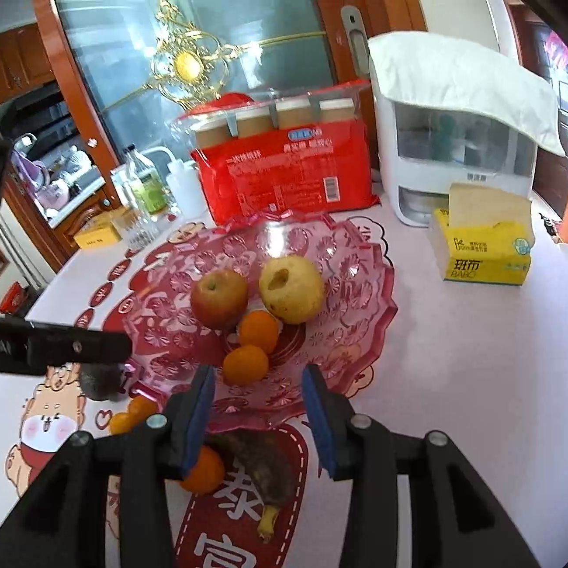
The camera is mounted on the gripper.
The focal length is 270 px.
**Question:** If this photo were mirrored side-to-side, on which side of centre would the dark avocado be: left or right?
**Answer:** Right

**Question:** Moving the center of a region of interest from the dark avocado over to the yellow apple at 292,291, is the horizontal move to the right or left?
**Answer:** Right

